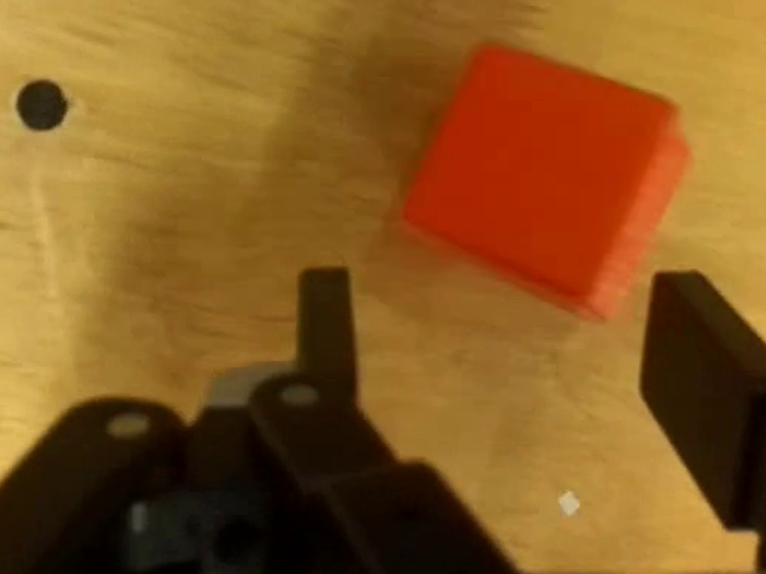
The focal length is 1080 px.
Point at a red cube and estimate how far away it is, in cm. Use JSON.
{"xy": [549, 176], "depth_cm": 18.6}
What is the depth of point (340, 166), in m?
0.213
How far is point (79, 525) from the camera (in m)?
0.100
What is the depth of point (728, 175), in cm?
22.8
